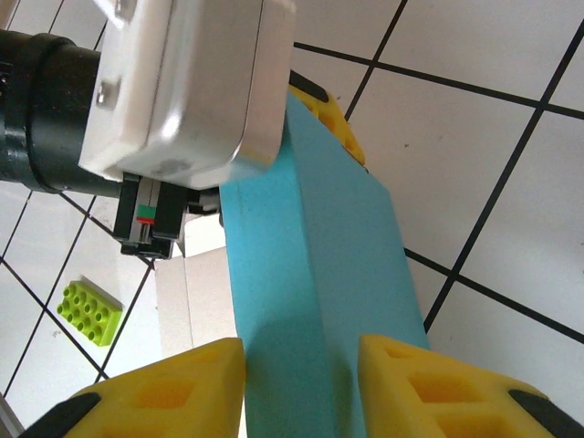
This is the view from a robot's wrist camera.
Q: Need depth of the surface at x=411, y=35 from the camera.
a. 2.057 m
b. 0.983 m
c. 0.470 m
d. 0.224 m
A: d
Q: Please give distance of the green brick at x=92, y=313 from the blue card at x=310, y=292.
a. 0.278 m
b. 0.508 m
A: a
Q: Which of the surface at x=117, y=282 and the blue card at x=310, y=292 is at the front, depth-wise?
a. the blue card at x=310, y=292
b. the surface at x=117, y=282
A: a
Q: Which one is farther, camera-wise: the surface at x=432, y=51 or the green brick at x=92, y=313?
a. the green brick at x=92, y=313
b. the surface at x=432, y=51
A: a
